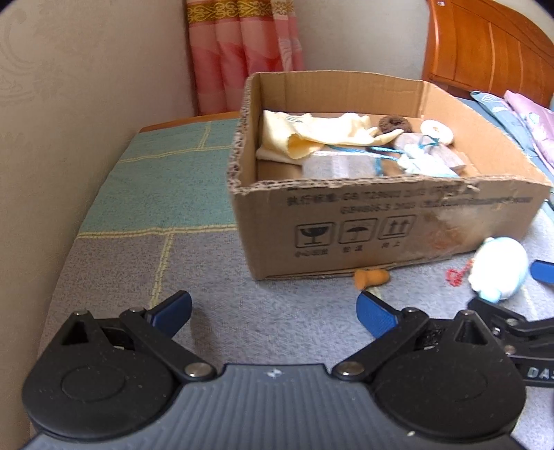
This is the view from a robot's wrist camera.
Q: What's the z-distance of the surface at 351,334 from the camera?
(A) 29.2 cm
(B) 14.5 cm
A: B
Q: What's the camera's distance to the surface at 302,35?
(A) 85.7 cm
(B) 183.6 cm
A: A
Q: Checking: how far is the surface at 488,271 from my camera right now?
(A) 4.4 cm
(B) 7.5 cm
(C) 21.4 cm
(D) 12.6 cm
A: D
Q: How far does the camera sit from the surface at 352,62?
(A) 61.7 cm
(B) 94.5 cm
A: B
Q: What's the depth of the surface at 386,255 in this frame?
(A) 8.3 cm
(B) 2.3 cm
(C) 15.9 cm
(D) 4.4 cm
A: C
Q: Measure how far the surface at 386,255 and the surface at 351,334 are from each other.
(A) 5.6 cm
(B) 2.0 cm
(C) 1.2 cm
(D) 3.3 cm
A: A
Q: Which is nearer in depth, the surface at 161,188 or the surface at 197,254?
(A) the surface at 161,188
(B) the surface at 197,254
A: B
